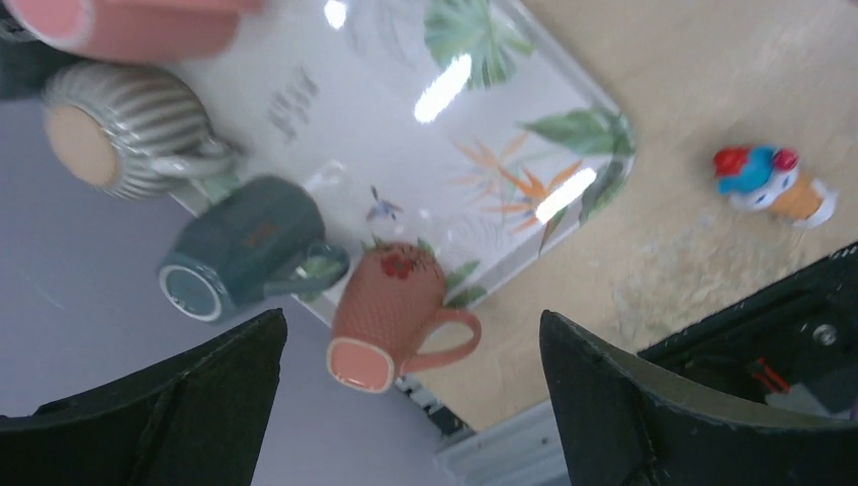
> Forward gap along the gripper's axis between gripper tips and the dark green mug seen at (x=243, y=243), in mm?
roughly 122 mm
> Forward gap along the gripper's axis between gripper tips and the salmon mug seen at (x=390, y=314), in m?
roughly 0.089 m
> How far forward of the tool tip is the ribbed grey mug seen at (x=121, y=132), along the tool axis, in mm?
roughly 172 mm
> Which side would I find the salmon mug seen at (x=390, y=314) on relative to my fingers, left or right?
left
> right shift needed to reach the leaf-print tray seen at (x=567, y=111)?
yes
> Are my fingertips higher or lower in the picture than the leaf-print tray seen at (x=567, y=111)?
lower
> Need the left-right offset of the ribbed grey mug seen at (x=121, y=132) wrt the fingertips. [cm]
left by 20.5 cm
